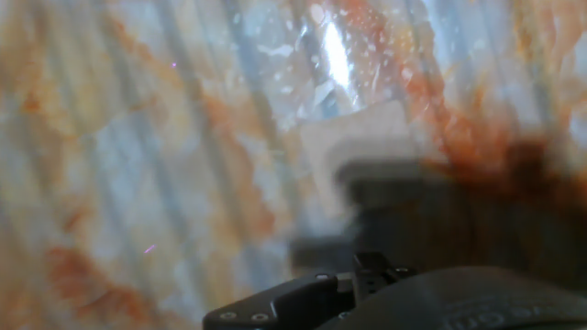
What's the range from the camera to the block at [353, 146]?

roughly 11.4 inches

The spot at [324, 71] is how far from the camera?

roughly 11.2 inches

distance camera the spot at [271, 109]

roughly 11.5 inches

